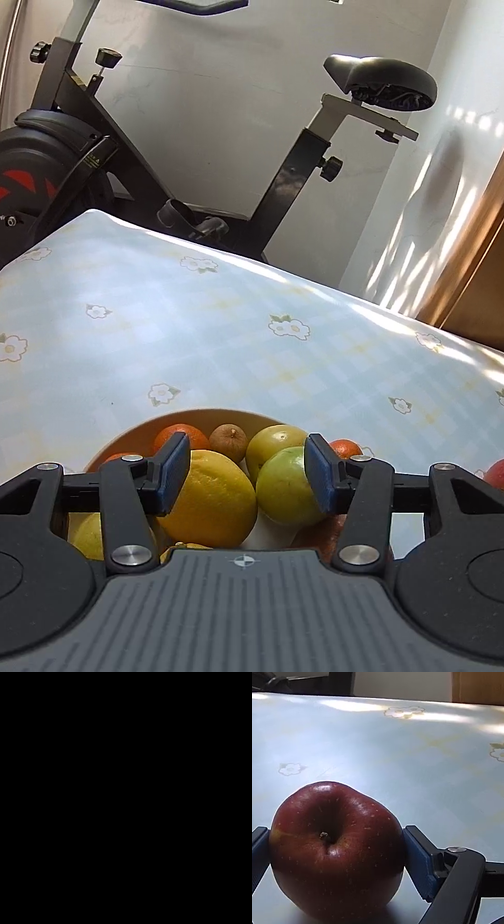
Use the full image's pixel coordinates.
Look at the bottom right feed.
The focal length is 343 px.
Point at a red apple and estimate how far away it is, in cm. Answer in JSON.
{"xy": [336, 852], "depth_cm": 11.9}
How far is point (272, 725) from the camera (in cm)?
38.4
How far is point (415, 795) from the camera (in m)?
0.24
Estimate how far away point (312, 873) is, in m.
0.12
